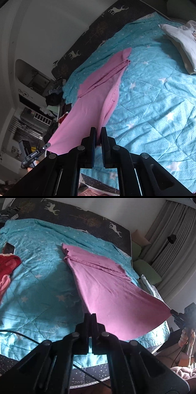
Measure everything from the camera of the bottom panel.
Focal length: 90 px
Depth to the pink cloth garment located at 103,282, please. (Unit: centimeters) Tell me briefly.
The z-distance from the camera to the pink cloth garment located at 103,282 is 36.4cm.
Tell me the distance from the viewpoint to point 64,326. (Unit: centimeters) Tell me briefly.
Point 64,326 sits 18.7cm from the camera.
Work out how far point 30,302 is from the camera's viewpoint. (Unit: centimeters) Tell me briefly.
Point 30,302 lies at roughly 17.8cm from the camera.
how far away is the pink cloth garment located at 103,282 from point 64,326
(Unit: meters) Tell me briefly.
The distance of point 64,326 from the pink cloth garment located at 103,282 is about 0.233m.
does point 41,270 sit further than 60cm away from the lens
nope
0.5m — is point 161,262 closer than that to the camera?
nope
